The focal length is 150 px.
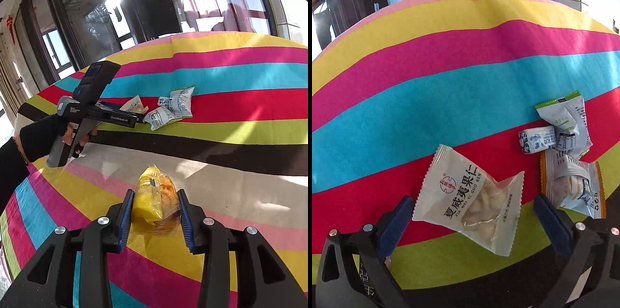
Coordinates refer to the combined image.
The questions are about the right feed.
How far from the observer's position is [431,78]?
0.326ft

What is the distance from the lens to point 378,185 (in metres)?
0.101

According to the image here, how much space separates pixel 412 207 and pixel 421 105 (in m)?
0.076

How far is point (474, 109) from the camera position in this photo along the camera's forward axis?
0.361 ft

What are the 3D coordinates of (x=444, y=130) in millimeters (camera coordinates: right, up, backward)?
(-16, 17, -108)

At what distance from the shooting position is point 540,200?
0.305 ft

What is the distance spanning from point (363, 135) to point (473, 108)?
0.091m

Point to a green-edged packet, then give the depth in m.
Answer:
[566, 123], 0.093 m

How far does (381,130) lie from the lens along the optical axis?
0.324ft

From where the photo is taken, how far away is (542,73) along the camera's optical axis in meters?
0.109

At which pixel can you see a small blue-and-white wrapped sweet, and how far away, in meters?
(536, 140), 0.102 meters

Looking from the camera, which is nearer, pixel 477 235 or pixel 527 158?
pixel 477 235

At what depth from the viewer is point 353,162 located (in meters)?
0.096

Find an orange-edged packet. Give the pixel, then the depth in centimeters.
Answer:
(573, 186), 8.0 centimeters

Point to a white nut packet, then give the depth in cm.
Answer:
[468,201], 9.4 cm

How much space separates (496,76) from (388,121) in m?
0.093

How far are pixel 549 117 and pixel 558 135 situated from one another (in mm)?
16

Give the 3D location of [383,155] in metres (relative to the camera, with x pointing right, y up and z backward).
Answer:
(-0.064, -0.001, -0.102)

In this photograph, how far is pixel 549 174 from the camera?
0.098 m
